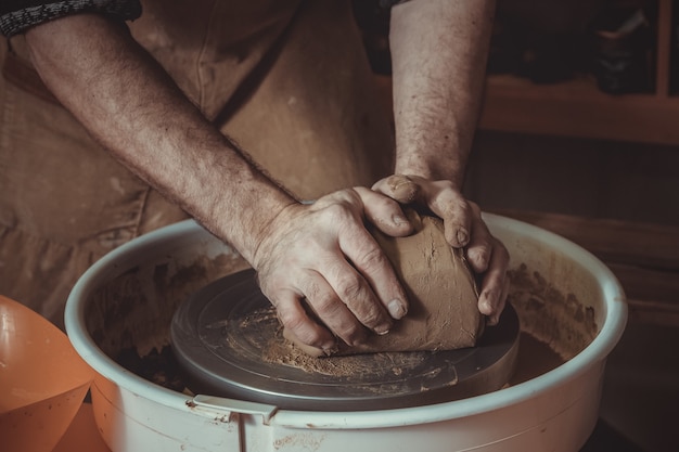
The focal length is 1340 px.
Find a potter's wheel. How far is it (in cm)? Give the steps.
Pixel: (298, 381)
Edge pixels: (171, 338), (507, 381)
Apparent size = √((507 - 171)² + (381 - 338)²) = 339 px
True size ≈ 32.0 cm
Distance = focal length · true size / apparent size = 1340 · 32.0 / 339 = 126.5 cm
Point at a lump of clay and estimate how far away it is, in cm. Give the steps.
Pixel: (427, 294)
Edge pixels: (419, 348), (440, 220)
Apparent size = √((440 - 419)² + (348 - 220)²) = 130 px
True size ≈ 12.2 cm
Distance = focal length · true size / apparent size = 1340 · 12.2 / 130 = 125.8 cm
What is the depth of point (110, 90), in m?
1.373
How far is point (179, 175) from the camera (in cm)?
134.9
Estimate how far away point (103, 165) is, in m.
1.725
